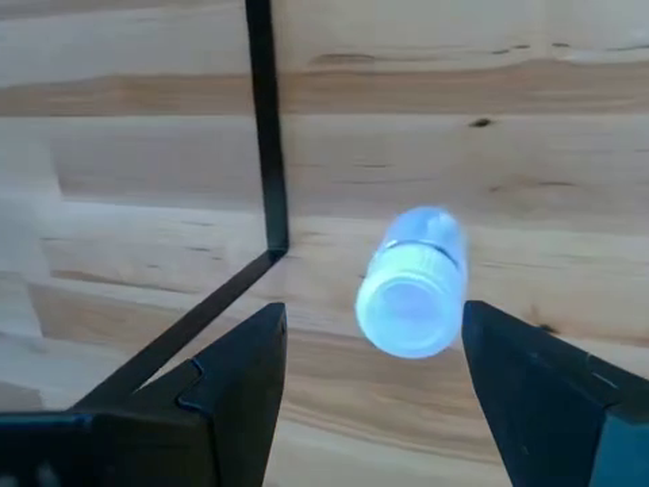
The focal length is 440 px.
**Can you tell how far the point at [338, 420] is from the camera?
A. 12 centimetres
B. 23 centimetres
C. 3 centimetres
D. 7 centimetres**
B. 23 centimetres

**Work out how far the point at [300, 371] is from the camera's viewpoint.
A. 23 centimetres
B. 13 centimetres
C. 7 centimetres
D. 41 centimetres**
A. 23 centimetres

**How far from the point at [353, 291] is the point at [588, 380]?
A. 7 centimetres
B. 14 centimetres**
B. 14 centimetres

